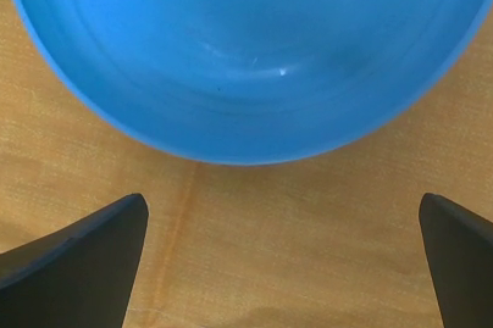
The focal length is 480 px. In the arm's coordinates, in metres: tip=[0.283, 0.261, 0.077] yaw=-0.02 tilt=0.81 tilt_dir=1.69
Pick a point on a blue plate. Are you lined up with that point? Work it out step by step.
Blue plate: pixel (245, 5)
Spot straight below the gripper: (299, 175)
Gap right in the image: about -0.022 m
Gap up in the image: about 0.074 m
Image right, in the arm's axes = (cos(yaw), sin(yaw)) = (cos(-0.02), sin(-0.02)) = (1.000, -0.020)
Image up, in the arm's axes = (-sin(yaw), cos(yaw)) = (0.020, 1.000)
Move = gap right * image right + gap up * image up = -0.022 * (1.000, -0.020) + 0.074 * (0.020, 1.000) = (-0.021, 0.074) m
Goal = tip + move = (0.283, 0.261) + (-0.021, 0.074) = (0.262, 0.335) m
Length of the move = sqrt((-0.021)^2 + 0.074^2) = 0.077 m
Lined up (within 0.02 m)? 0.077 >= 0.02, so no
